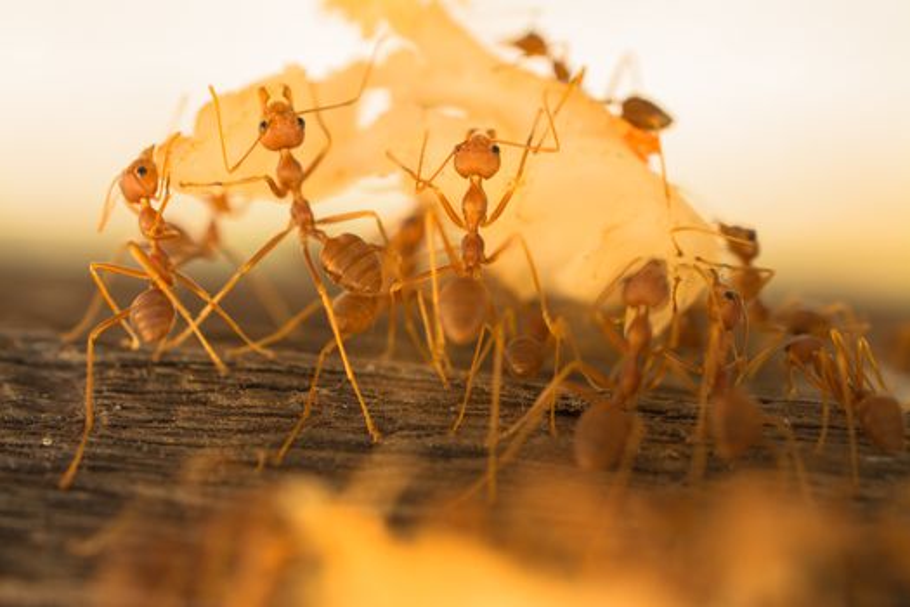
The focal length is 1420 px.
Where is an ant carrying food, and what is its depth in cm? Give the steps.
Pixel: (468, 262)
Edge pixels: (486, 130), (493, 495)
Apparent size = sqrt((493 - 486)**2 + (495 - 130)**2) = 365 px
True size ~ 1.2 cm
Depth = focal length * true size / apparent size = 1420 * 1.2 / 365 = 4.7 cm
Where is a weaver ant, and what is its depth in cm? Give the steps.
Pixel: (288, 181)
Edge pixels: (264, 87), (375, 441)
Apparent size = sqrt((375 - 264)**2 + (441 - 87)**2) = 371 px
True size ~ 1.2 cm
Depth = focal length * true size / apparent size = 1420 * 1.2 / 371 = 4.6 cm
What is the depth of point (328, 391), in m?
0.042
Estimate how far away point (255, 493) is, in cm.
3.6
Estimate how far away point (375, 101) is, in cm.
4.9
